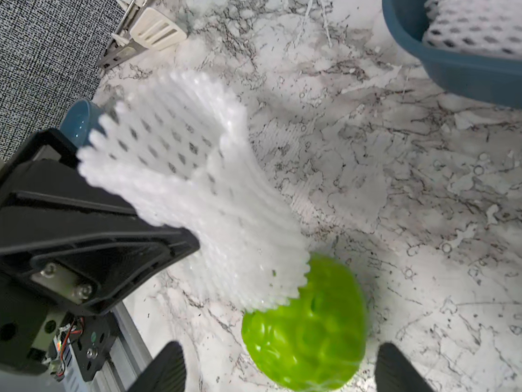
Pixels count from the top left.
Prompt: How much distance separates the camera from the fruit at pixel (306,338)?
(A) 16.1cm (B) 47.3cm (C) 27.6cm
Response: A

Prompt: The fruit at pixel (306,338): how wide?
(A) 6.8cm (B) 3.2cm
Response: A

